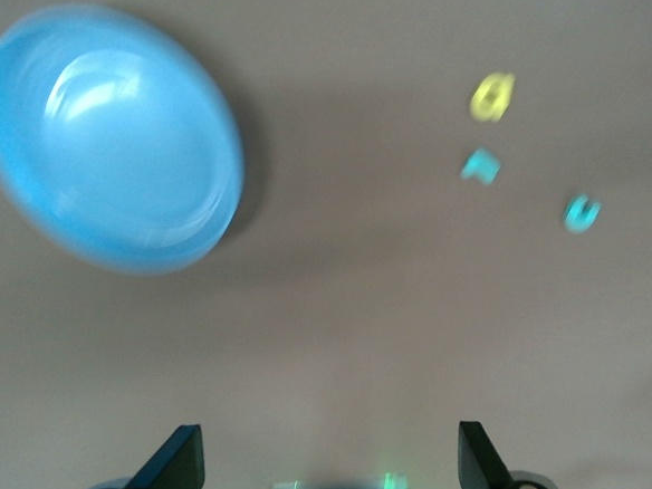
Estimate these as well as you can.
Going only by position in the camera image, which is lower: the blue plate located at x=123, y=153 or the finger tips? The finger tips are lower in the camera image.
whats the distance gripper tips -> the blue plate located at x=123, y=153 That's about 309 millimetres.
